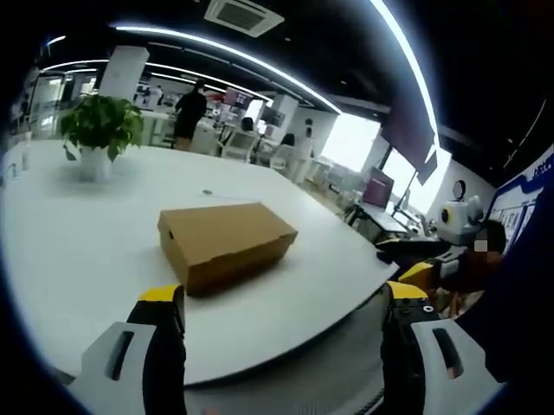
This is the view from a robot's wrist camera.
Pixel (233, 324) lies at roughly 26 centimetres from the camera.
Pixel (293, 275) lies at roughly 45 centimetres from the camera.
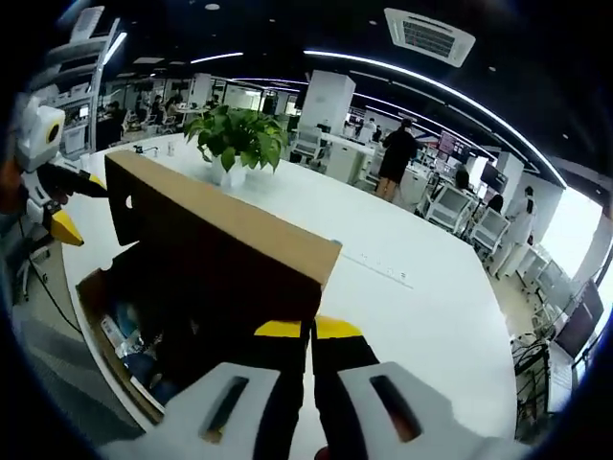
Pixel (354, 164) lies at roughly 313 centimetres from the camera.
Pixel (320, 145) lies at roughly 325 centimetres from the camera.
